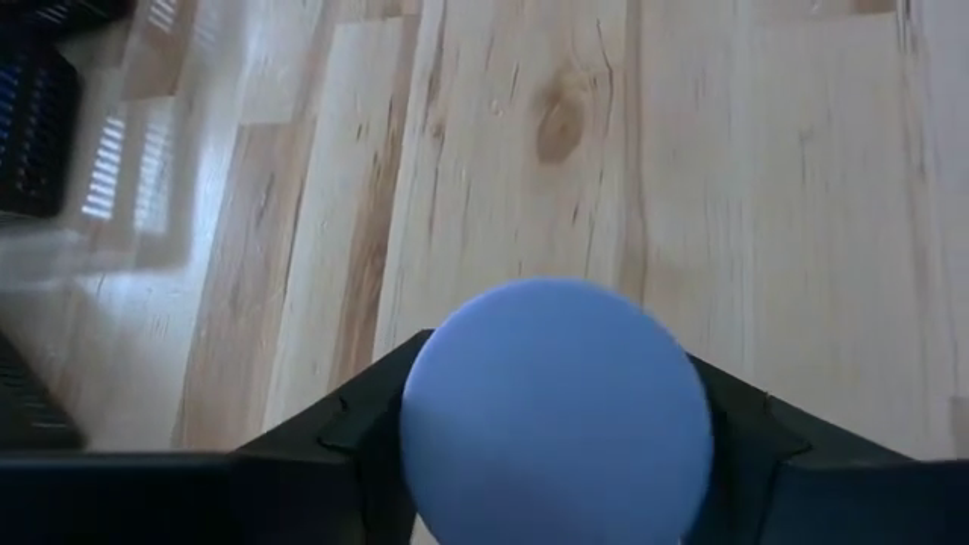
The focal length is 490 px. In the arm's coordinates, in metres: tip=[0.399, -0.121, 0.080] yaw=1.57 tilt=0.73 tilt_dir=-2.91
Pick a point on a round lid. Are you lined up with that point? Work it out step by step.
Round lid: pixel (556, 409)
Spot straight below the gripper: (533, 362)
Offset right in the image ≈ 0.008 m
Offset up in the image ≈ -0.014 m
Image right, in the arm's axes = (cos(yaw), sin(yaw)) = (cos(1.57), sin(1.57)) = (0.001, 1.000)
Image up, in the arm's axes = (-sin(yaw), cos(yaw)) = (-1.000, 0.001)
Move = offset right · image right + offset up · image up = 0.008 · (0.001, 1.000) + (-0.014) · (-1.000, 0.001) = (0.014, 0.008) m
Goal = tip + move = (0.399, -0.121) + (0.014, 0.008) = (0.413, -0.113) m
Length of the move = √(0.014² + 0.008²) = 0.016 m
Lined up (within 0.02 m)? 0.016 < 0.02, so yes
